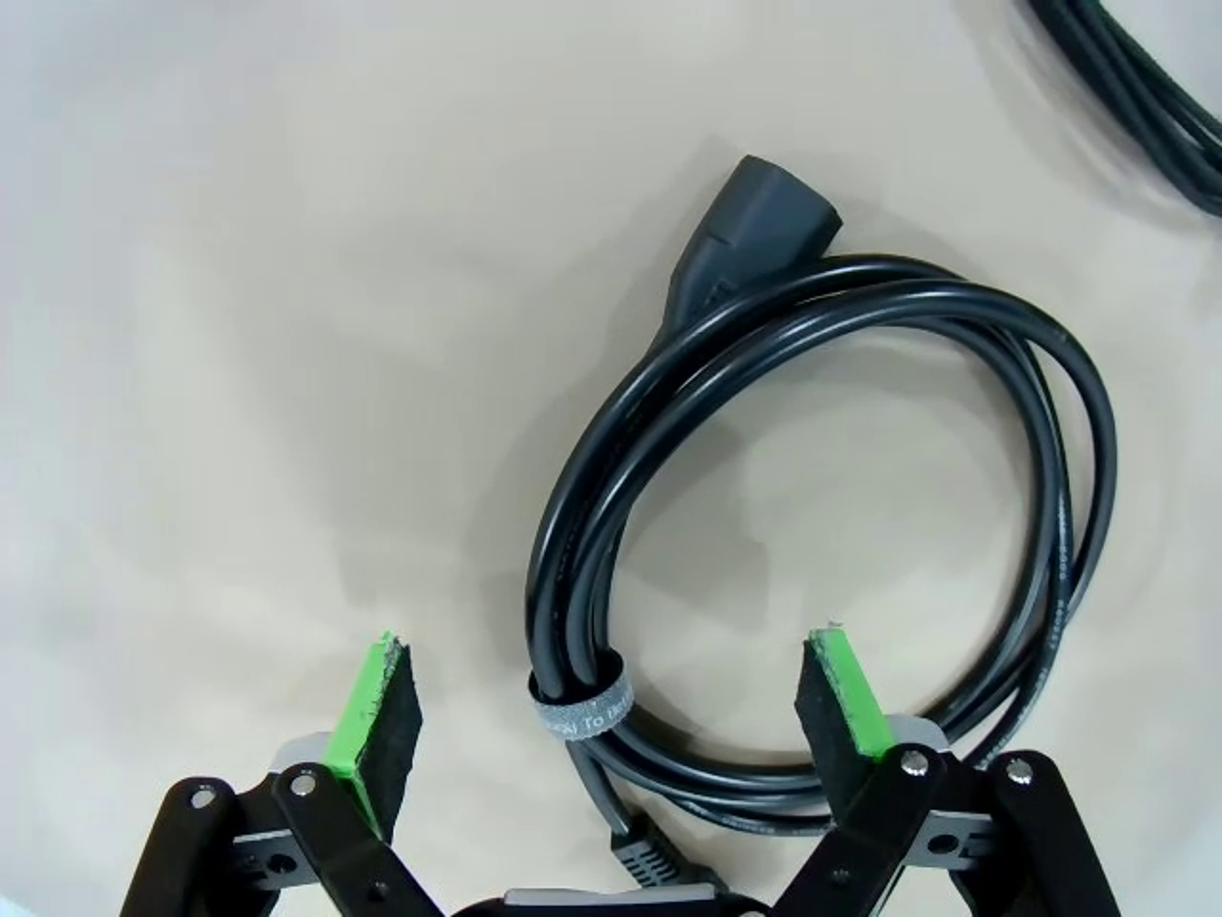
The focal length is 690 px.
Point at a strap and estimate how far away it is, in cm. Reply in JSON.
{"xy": [581, 711], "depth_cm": 14.3}
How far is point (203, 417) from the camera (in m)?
0.141
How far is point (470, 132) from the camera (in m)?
0.124
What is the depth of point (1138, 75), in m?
0.107
